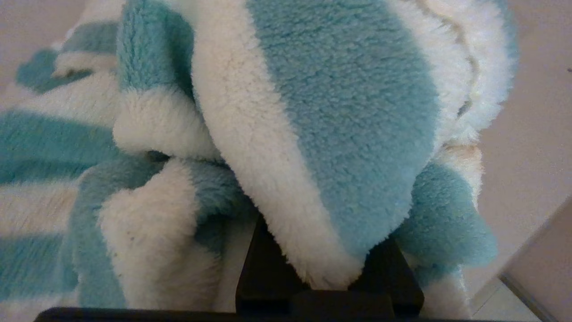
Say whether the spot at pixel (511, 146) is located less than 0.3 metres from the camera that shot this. Yes.
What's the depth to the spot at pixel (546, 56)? Looks like 0.169 metres.
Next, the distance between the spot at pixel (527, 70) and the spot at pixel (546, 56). Approximately 0.015 metres.
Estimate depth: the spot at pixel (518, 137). About 0.153 metres.
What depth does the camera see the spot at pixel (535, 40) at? It's 0.174 metres away.
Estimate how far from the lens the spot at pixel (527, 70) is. About 0.167 metres.
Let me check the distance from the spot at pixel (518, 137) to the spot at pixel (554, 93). It comes to 0.037 metres.
